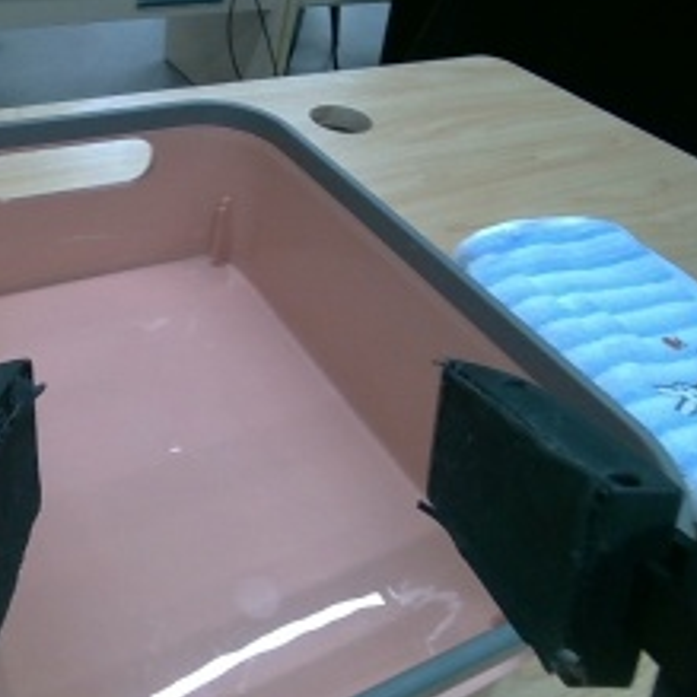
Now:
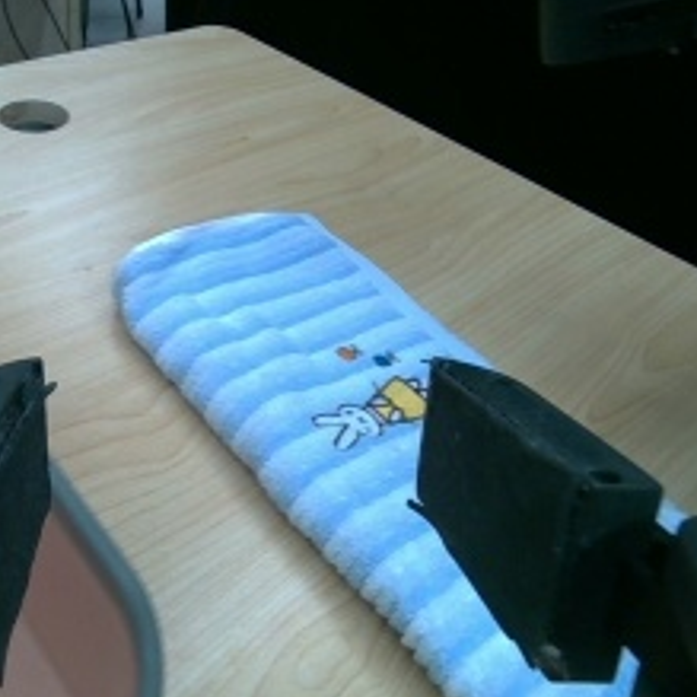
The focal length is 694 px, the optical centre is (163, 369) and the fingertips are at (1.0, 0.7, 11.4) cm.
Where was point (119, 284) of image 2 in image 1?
[463, 259]
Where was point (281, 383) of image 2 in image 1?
[624, 355]
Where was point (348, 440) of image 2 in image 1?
[689, 409]
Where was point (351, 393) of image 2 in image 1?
[684, 373]
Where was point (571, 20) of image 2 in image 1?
out of view
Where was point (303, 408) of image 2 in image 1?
[646, 378]
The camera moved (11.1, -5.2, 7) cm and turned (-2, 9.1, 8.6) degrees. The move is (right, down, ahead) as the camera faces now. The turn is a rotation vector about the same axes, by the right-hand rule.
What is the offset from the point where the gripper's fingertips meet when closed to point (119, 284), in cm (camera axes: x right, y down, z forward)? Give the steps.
Match in image 1: (463, 259)
Lens distortion: small
Corrected for the turn = (463, 259) rotated by (2, -9.1, -8.6) degrees = (321, 207)
Disparity in x = 321 - 119 = 202 px
Pixels from centre = 321 - 163 = 158 px
Depth = (focal length * move right - pixels from centre * move ahead) / disparity = (694 * 11.1 - 158 * 7) / 202 = (7703.4 - 1106) / 202 = 6597.4 / 202 = 32.7 cm
Right of the camera = (x - centre x) * depth / focal length = (119 - 163) * 32.7 / 694 = -2.1 cm
Down from the camera = (y - centre y) * depth / focal length = (284 - 369) * 32.7 / 694 = -4.0 cm
From the fingertips = (right, down, depth) - fingertips = (-2.1, -4.0, 32.7) - (1.0, 0.7, 11.4) = (-3.1, -4.7, 21.3) cm
Would closing now pinch that exact spot? no
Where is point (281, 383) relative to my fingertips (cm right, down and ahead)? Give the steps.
Match in image 1: (624, 355)
Lens distortion: small
Corrected for the turn = (624, 355) rotated by (2, -9.1, -8.6) degrees = (472, 278)
Disparity in x = 472 - 281 = 191 px
Pixels from centre = 472 - 163 = 309 px
Depth = (focal length * move right - pixels from centre * move ahead) / disparity = (694 * 11.1 - 309 * 7) / 191 = (7703.4 - 2163) / 191 = 5540.4 / 191 = 29.0 cm
Right of the camera = (x - centre x) * depth / focal length = (281 - 163) * 29.0 / 694 = 4.9 cm
Down from the camera = (y - centre y) * depth / focal length = (383 - 369) * 29.0 / 694 = 0.6 cm
From the fingertips = (right, down, depth) - fingertips = (4.9, 0.6, 29.0) - (1.0, 0.7, 11.4) = (3.9, -0.1, 17.6) cm
Would closing now pinch that exact spot? no
